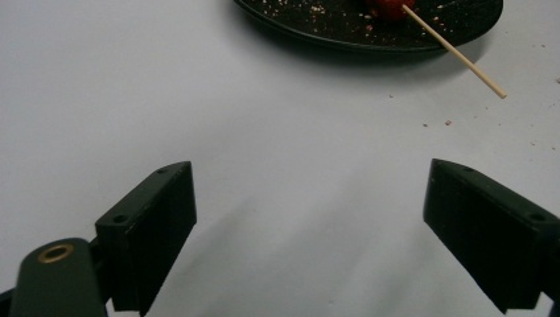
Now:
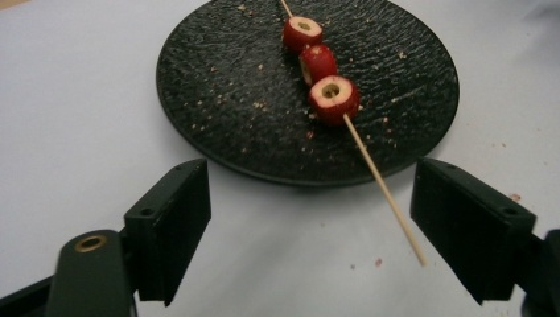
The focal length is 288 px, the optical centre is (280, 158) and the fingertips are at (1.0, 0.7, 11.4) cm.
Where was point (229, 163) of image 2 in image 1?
[304, 33]
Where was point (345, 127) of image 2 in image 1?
[404, 18]
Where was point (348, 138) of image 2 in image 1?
[405, 30]
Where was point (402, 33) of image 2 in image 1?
out of view
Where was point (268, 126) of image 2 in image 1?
[330, 21]
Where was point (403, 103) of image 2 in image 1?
[449, 8]
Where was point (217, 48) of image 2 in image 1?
out of view
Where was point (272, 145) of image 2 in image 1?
[338, 32]
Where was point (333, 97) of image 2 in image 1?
out of view
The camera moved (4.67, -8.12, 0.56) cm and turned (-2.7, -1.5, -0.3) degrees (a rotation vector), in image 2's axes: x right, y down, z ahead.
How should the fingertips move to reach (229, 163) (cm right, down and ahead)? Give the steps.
Match in image 1: (304, 33)
Lens distortion: small
Corrected for the turn = (304, 33) rotated by (2.7, 1.5, 0.3) degrees = (313, 16)
Disparity in y = 16 − 163 = -147 px
Pixels from centre = 16 − 158 = -142 px
Depth = (focal length × move down − pixels from centre × move ahead) / disparity = (288 × (-8.12) − (-142) × 0.56) / (-147) = (-2338.56 − (-79.52)) / (-147) = -2259.04 / (-147) = 15.4 cm
Right of the camera = (x − centre x) × depth / focal length = (229 − 280) × 15.4 / 288 = -2.7 cm
Down from the camera = (y − centre y) × depth / focal length = (163 − 158) × 15.4 / 288 = 0.3 cm
From the fingertips = (right, down, depth) − fingertips = (-2.7, 0.3, 15.4) − (1.0, 0.7, 11.4) = (-3.7, -0.4, 4.0) cm
Between the fingers? no
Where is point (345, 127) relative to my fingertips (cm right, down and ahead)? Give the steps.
Match in image 1: (404, 18)
Lens distortion: small
Corrected for the turn = (404, 18) rotated by (2.7, 1.5, 0.3) degrees = (417, 0)
Disparity in y = 0 − 127 = -127 px
Pixels from centre = 0 − 158 = -158 px
Depth = (focal length × move down − pixels from centre × move ahead) / disparity = (288 × (-8.12) − (-158) × 0.56) / (-127) = (-2338.56 − (-88.48)) / (-127) = -2250.08 / (-127) = 17.7 cm
Right of the camera = (x − centre x) × depth / focal length = (345 − 280) × 17.7 / 288 = 4.0 cm
Down from the camera = (y − centre y) × depth / focal length = (127 − 158) × 17.7 / 288 = -1.9 cm
From the fingertips = (right, down, depth) − fingertips = (4.0, -1.9, 17.7) − (1.0, 0.7, 11.4) = (3.0, -2.6, 6.3) cm
Between the fingers? no
